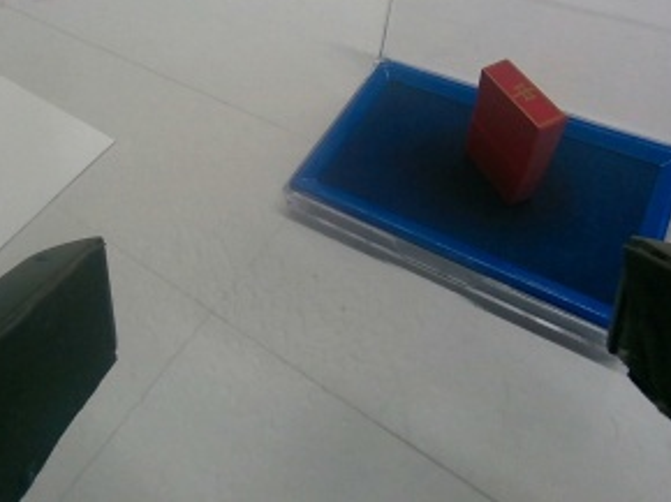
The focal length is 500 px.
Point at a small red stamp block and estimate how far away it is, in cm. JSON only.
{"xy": [514, 128], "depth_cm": 17.0}
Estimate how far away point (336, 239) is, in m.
0.21
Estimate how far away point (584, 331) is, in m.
0.17
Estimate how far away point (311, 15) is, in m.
0.29
